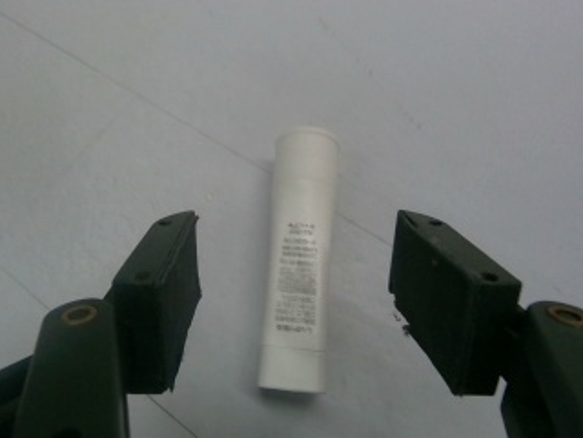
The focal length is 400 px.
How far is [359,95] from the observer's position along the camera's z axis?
0.599 feet

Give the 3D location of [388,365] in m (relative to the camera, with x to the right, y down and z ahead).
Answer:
(0.033, 0.050, 0.139)

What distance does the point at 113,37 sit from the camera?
19.0cm

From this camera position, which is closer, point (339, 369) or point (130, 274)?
point (130, 274)

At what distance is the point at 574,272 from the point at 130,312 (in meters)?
0.159

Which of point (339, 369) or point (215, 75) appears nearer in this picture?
point (339, 369)

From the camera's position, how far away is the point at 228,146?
0.554 ft

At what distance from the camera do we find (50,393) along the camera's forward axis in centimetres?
4.9

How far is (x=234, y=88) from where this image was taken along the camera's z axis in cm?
18.1

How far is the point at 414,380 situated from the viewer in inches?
5.42

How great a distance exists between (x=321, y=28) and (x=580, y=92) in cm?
12.1

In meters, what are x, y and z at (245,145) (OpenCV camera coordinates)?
(-0.020, -0.032, 0.170)

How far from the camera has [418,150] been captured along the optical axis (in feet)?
0.567

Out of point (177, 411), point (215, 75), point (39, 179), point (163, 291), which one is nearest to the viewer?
point (163, 291)

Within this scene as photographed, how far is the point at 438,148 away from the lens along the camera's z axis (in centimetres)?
17.4

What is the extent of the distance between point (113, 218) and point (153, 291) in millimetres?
99

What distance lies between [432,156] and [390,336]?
7.8 centimetres

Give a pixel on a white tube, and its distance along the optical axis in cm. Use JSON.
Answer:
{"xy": [297, 261], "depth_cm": 12.8}
